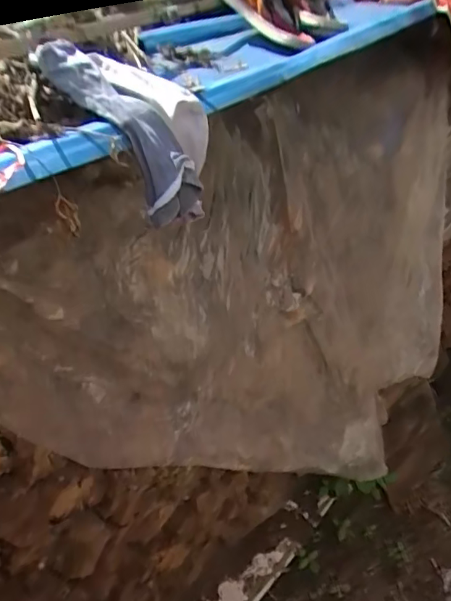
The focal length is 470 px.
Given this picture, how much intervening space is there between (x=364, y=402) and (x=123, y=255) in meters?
0.656

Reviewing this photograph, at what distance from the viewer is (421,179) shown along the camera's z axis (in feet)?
3.262

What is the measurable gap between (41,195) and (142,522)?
65.8cm

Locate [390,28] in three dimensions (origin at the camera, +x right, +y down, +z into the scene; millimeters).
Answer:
(277, -455, 789)

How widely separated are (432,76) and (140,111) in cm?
85.4

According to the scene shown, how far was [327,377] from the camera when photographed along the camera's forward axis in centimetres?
100.3

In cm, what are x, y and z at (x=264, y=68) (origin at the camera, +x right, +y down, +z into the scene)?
(4.6, -27.9, 56.7)

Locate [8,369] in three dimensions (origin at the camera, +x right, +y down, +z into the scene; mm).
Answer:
(-241, 77, 524)

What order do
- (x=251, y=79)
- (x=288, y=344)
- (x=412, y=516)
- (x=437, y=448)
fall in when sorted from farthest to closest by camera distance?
(x=437, y=448), (x=412, y=516), (x=288, y=344), (x=251, y=79)

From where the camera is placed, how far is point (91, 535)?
798mm

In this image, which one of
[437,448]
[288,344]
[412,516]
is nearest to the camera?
[288,344]

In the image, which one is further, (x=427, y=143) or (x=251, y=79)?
(x=427, y=143)

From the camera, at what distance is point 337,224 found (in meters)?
0.936

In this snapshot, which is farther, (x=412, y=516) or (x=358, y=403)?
(x=412, y=516)

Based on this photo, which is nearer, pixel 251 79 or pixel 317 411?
pixel 251 79

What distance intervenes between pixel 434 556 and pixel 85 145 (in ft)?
4.639

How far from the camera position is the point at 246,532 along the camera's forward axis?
130.5 centimetres

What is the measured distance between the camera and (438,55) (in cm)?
99.5

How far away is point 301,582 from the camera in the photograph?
48.33 inches

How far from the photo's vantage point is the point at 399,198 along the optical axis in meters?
1.005

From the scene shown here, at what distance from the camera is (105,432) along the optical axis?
2.044ft

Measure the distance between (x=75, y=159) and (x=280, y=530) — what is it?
125.1 cm

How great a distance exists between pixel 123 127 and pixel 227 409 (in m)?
0.539
